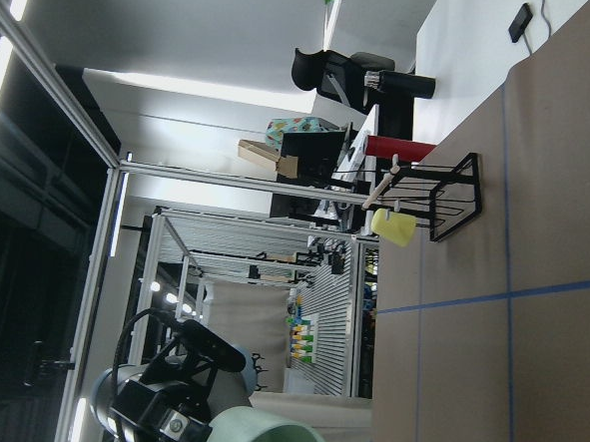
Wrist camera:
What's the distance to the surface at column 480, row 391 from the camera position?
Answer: 814 mm
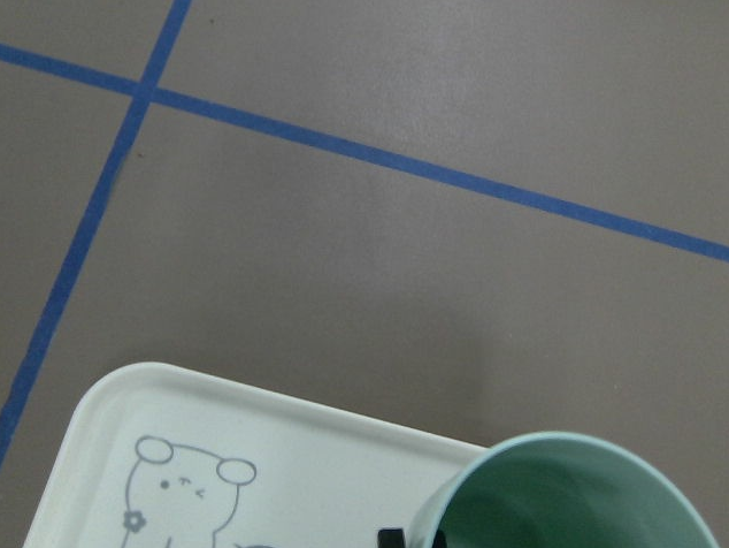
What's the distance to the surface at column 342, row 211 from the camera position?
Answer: 303 mm
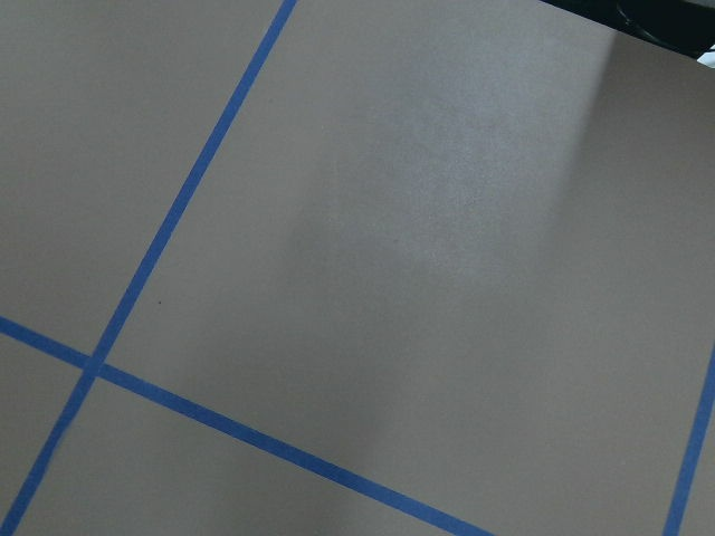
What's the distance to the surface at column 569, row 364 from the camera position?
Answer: 365 mm
